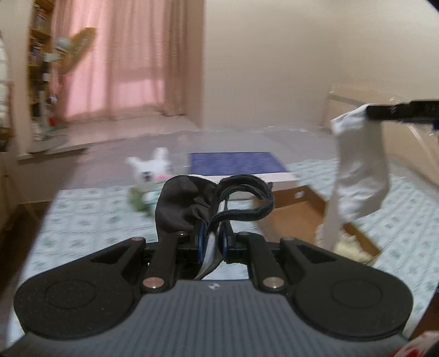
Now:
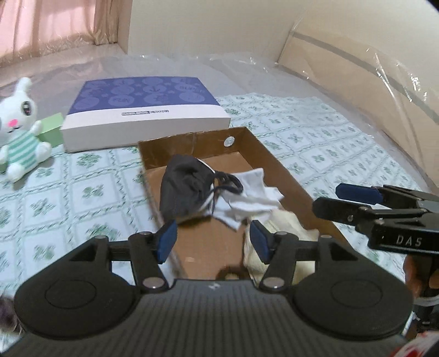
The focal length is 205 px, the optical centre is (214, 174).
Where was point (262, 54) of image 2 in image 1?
[309, 120]
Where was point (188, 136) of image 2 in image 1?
[277, 192]
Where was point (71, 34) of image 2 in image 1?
[142, 104]
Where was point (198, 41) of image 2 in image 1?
[258, 115]
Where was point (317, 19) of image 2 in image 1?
[349, 79]
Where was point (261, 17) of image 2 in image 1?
[304, 88]
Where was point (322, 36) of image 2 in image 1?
[355, 95]
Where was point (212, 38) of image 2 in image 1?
[268, 112]
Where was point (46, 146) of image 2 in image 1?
hidden
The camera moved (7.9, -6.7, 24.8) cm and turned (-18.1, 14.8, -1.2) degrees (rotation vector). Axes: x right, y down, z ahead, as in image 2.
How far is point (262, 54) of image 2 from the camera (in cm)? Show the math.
Same point in image 1: (309, 120)
Lens distortion: too large to triangulate
Estimated depth ≈ 139.7 cm
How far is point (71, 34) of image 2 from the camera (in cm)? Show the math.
Same point in image 1: (142, 104)
Lens distortion: too large to triangulate
Estimated depth ≈ 108.8 cm
